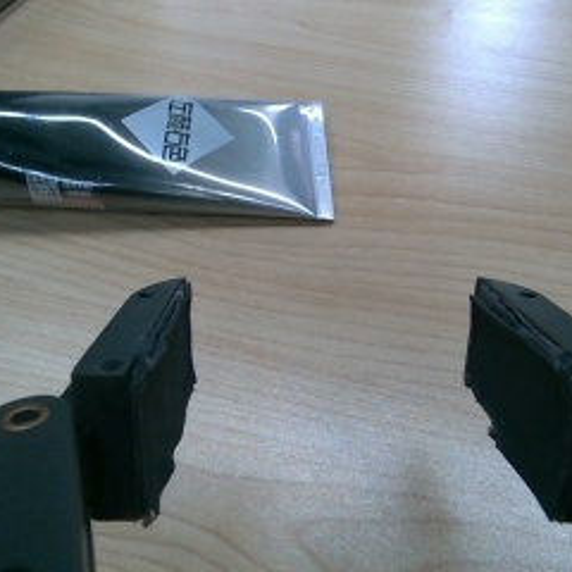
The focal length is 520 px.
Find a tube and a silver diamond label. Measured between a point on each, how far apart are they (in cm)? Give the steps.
Tube: at (129, 153), depth ≈ 17.9 cm
Silver diamond label: at (175, 127), depth ≈ 18.4 cm
Offset across the image ≈ 1.8 cm
Depth offset = 18.4 - 17.9 = 0.5 cm
Straight-line distance = √(offset across the image² + depth offset²) = √(1.8² + 0.5²) = 1.9 cm
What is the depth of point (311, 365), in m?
0.151
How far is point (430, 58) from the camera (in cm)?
23.8
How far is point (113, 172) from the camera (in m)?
0.177
